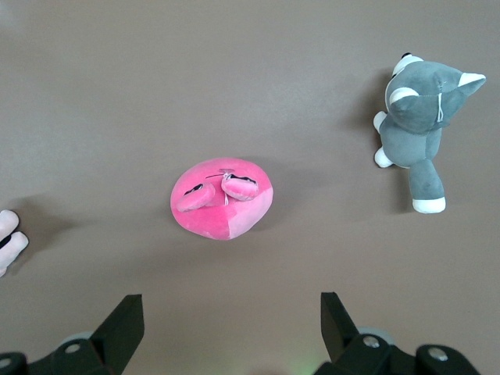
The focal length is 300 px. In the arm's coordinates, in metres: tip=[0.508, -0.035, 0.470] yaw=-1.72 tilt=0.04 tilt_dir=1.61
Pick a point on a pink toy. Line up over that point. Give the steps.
Pink toy: at (219, 198)
Spot straight below the gripper: (251, 200)
Gap right in the picture ≈ -0.048 m
Gap up in the picture ≈ 0.005 m
Picture right, in the arm's axes = (cos(yaw), sin(yaw)) = (cos(-1.72), sin(-1.72)) = (-0.149, -0.989)
Picture up, in the arm's axes = (-sin(yaw), cos(yaw)) = (0.989, -0.149)
Move = gap right · picture right + gap up · picture up = -0.048 · (-0.149, -0.989) + 0.005 · (0.989, -0.149) = (0.012, 0.047) m
New position = tip + move = (0.508, -0.035) + (0.012, 0.047) = (0.520, 0.012) m
Distance to move = √(0.012² + 0.047²) = 0.049 m
Already lined up (within 0.02 m)? 0.049 ≥ 0.02, so no
